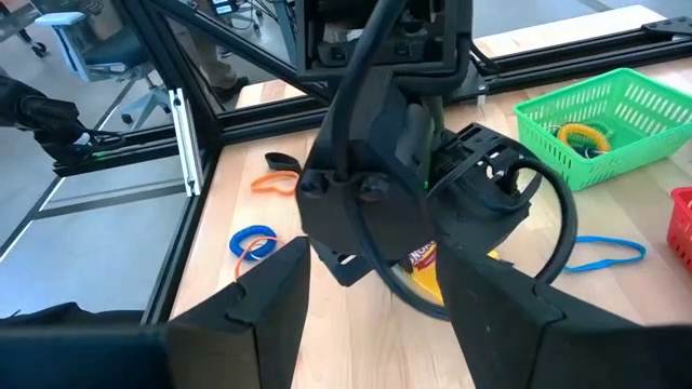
1. Camera view: the red basket near (x=681, y=217) left or right of the gripper? Tell me briefly.
In this image, the red basket near (x=681, y=217) sits on the gripper's right.
